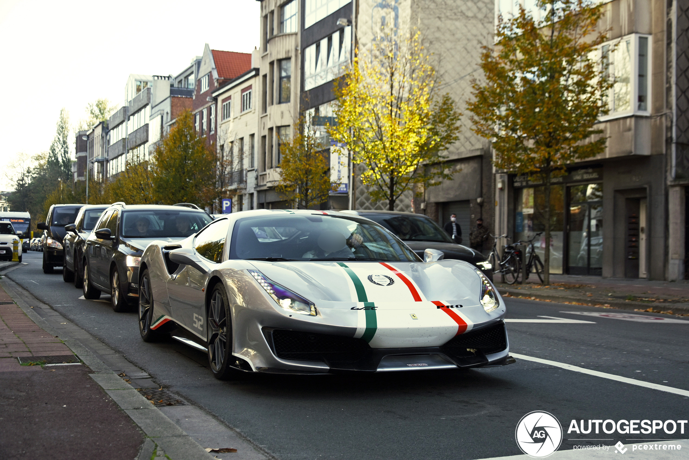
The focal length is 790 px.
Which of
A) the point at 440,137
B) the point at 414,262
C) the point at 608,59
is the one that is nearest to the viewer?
the point at 414,262

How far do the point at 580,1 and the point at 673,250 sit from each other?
6625 millimetres

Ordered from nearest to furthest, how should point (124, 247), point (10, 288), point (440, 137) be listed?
point (124, 247), point (10, 288), point (440, 137)

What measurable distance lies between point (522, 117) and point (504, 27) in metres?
2.68

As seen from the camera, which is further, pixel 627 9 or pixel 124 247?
pixel 627 9

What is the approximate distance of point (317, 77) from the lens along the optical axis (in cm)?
4116

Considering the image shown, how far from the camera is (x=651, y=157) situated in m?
20.7

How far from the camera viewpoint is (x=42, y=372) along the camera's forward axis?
19.5 feet

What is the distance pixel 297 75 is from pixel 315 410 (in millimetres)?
39806

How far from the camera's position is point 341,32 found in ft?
127

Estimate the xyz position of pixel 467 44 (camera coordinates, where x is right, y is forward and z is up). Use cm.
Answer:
(511, 3259, 767)

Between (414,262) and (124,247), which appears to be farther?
(124,247)

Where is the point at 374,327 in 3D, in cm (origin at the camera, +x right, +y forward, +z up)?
(20, 523, -65)

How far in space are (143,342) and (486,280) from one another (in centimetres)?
395

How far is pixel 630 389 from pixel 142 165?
51.9 meters

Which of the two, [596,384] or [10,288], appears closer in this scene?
[596,384]

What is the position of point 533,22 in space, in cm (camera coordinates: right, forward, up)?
(442, 1841, 486)

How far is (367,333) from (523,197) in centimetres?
2169

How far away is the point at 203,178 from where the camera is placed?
45188mm

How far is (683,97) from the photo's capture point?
20.3 meters

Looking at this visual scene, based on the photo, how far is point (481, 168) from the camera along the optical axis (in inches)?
1106

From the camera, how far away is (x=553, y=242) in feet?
80.7

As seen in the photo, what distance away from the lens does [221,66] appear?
60188 millimetres
